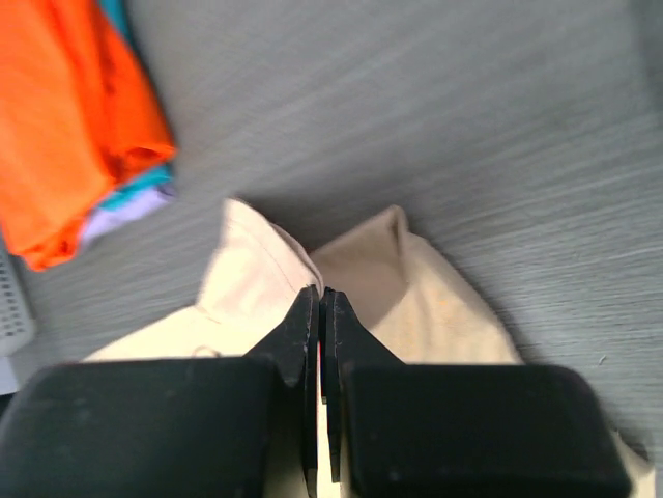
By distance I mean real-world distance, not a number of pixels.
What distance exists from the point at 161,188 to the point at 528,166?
0.27 m

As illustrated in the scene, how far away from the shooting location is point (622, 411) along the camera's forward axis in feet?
0.60

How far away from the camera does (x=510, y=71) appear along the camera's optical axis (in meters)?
0.18

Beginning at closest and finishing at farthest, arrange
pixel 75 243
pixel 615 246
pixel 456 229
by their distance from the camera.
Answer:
pixel 615 246, pixel 456 229, pixel 75 243

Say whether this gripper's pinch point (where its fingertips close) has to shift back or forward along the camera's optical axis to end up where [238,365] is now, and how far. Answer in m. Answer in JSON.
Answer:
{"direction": "back", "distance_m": 0.115}

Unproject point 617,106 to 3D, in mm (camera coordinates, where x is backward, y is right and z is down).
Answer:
(-162, 115, -57)

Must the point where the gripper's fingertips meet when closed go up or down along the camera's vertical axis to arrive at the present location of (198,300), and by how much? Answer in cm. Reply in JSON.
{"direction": "down", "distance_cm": 2.6}

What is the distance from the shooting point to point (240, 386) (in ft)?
0.11

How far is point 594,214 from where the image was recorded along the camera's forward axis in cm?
17.5

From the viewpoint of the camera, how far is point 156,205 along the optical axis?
1.108 feet

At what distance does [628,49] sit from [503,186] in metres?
0.07

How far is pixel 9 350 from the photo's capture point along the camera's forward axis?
534 millimetres

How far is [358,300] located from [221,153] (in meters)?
0.15

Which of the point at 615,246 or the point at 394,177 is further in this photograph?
the point at 394,177

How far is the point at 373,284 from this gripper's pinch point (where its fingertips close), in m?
0.09

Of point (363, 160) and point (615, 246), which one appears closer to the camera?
point (615, 246)

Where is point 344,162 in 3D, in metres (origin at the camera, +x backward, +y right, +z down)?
(-0.238, 0.007, -0.050)

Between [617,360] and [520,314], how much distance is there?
44mm

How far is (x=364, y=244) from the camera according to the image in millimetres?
234

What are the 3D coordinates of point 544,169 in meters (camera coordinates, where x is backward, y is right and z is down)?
(-0.181, 0.095, -0.035)

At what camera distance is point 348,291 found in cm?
23.9

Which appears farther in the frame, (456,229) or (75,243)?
(75,243)

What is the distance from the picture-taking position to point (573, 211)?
0.18 m

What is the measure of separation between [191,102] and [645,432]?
332mm

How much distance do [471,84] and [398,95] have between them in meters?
0.04

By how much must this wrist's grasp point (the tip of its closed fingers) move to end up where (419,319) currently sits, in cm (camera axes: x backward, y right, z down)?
(-7.3, 5.0, 2.1)

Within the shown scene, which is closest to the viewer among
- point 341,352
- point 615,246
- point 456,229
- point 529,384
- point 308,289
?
point 529,384
